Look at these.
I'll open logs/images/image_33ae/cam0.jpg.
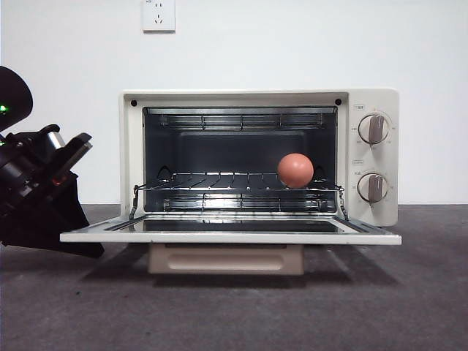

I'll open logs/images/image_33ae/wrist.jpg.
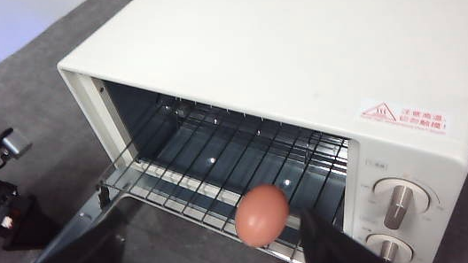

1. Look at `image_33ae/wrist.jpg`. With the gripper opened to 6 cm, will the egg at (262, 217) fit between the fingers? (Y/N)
Y.
